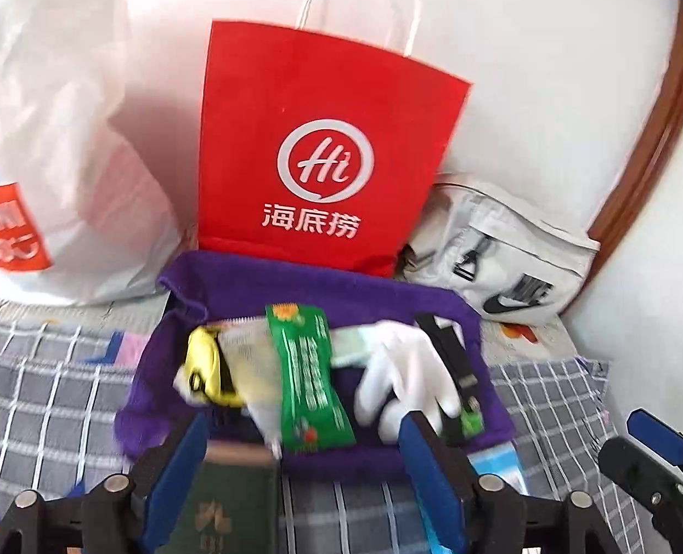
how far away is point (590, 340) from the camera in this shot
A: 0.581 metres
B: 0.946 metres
A
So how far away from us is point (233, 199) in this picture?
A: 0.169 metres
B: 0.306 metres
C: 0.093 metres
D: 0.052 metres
B
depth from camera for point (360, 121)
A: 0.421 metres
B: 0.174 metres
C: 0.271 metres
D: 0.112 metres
C
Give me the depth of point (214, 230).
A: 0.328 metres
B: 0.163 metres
A
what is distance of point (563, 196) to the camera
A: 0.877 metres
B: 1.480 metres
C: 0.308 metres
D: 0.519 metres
D
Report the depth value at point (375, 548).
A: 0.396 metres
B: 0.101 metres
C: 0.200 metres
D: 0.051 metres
C
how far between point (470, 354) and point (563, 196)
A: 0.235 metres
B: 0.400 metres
B
